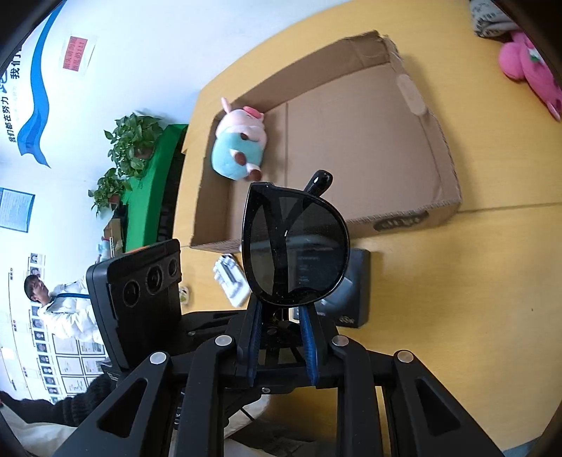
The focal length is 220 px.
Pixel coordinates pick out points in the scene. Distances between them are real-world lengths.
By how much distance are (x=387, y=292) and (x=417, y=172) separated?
16.9cm

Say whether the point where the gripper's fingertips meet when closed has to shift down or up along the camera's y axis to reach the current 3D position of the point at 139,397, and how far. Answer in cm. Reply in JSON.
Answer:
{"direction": "down", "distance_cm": 1.9}

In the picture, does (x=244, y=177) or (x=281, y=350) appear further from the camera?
(x=244, y=177)

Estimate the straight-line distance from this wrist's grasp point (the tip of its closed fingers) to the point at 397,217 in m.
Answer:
0.154

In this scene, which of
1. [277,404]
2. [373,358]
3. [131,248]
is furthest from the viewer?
[131,248]

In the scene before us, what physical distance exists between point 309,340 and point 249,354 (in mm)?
26

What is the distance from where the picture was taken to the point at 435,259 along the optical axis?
0.220m

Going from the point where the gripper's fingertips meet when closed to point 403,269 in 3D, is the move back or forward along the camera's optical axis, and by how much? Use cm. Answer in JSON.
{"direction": "forward", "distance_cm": 11.6}

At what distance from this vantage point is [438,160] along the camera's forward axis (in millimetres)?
204

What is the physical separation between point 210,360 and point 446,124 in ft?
1.242

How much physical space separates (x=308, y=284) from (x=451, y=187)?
19.7 centimetres

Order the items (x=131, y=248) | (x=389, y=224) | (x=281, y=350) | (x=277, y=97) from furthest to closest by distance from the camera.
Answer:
(x=131, y=248), (x=277, y=97), (x=389, y=224), (x=281, y=350)

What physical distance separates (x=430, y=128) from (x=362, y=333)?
28.6cm

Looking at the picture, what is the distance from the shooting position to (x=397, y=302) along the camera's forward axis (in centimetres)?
24.4

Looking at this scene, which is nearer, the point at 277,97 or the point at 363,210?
the point at 363,210

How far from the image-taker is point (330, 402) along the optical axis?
27.0 cm

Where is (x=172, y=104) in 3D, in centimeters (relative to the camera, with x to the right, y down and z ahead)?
(-57.2, -74.3, 89.6)

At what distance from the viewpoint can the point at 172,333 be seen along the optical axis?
155 mm

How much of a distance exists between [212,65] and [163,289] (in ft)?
3.264

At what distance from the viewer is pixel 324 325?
9.2 centimetres

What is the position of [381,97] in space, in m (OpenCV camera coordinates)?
(0.177, -0.247, 0.278)

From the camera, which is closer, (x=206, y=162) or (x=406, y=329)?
(x=406, y=329)

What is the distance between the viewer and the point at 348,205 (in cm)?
30.5

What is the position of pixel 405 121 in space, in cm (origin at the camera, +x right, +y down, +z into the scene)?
(19.6, -18.4, 25.2)

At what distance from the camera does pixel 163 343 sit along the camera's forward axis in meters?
0.139

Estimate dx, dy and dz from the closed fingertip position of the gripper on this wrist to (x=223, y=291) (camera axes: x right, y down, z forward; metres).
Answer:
(-0.125, 0.076, 0.336)

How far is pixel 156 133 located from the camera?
99.2cm
